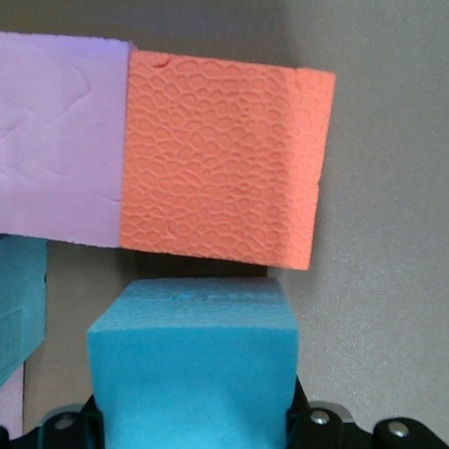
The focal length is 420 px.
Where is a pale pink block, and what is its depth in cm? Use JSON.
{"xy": [36, 101], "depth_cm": 12.7}
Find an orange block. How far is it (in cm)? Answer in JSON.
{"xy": [225, 138], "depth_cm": 12.2}
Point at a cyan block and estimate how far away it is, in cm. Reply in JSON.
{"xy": [193, 356], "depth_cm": 11.5}
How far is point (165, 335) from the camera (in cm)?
11.4
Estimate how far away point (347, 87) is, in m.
0.176
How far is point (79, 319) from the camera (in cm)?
20.3
